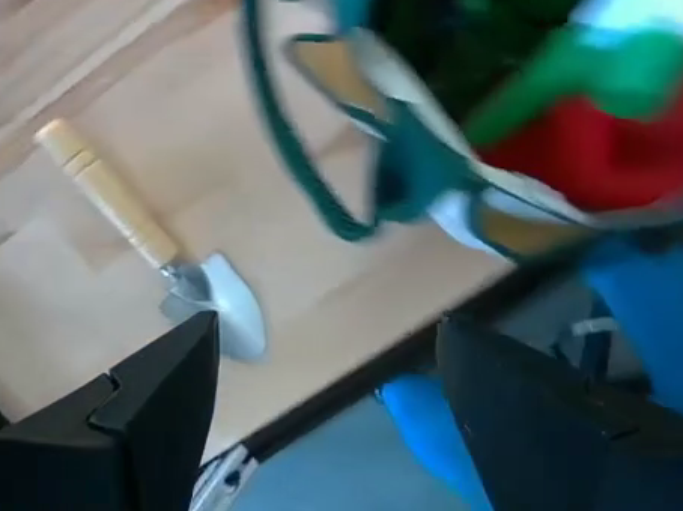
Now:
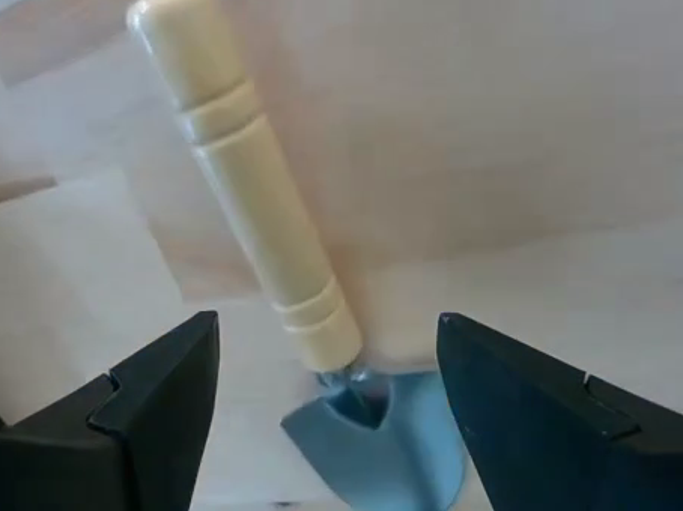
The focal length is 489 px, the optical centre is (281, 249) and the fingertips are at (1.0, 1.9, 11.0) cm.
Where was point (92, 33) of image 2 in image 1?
[21, 155]
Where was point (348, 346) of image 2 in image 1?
[168, 250]
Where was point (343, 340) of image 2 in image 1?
[165, 248]
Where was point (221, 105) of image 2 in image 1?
[79, 158]
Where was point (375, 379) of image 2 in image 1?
[193, 268]
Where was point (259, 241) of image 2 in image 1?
[117, 214]
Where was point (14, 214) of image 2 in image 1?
out of view
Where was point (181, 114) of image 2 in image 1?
[65, 166]
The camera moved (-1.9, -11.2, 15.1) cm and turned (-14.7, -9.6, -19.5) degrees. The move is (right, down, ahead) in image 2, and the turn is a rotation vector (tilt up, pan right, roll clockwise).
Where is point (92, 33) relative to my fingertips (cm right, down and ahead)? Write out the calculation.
In image 1: (21, 155)
Lens distortion: small
Corrected for the turn = (21, 155) rotated by (14.7, 9.6, 19.5) degrees = (164, -46)
Disparity in y = -46 - 33 = -79 px
Pixels from centre = -46 - 249 = -295 px
Depth = (focal length * move down - pixels from centre * move ahead) / disparity = (489 * (-11.2) - (-295) * 15.1) / (-79) = (-5476.8 - (-4454.5)) / (-79) = -1022.3 / (-79) = 12.9 cm
Right of the camera = (x - centre x) * depth / focal length = (92 - 281) * 12.9 / 489 = -5.0 cm
Down from the camera = (y - centre y) * depth / focal length = (33 - 249) * 12.9 / 489 = -5.7 cm
From the fingertips = (right, down, depth) - fingertips = (-5.0, -5.7, 12.9) - (1.0, 1.9, 11.0) = (-6.0, -7.6, 1.9) cm
Between the fingers? no
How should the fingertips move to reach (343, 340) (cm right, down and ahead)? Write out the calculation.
In image 1: (165, 248)
Lens distortion: small
Corrected for the turn = (165, 248) rotated by (14.7, 9.6, 19.5) degrees = (273, 97)
Disparity in y = 97 - 340 = -243 px
Pixels from centre = 97 - 249 = -152 px
Depth = (focal length * move down - pixels from centre * move ahead) / disparity = (489 * (-11.2) - (-152) * 15.1) / (-243) = (-5476.8 - (-2295.2)) / (-243) = -3181.6 / (-243) = 13.1 cm
Right of the camera = (x - centre x) * depth / focal length = (343 - 281) * 13.1 / 489 = 1.7 cm
Down from the camera = (y - centre y) * depth / focal length = (340 - 249) * 13.1 / 489 = 2.4 cm
From the fingertips = (right, down, depth) - fingertips = (1.7, 2.4, 13.1) - (1.0, 1.9, 11.0) = (0.7, 0.5, 2.1) cm
Between the fingers? no
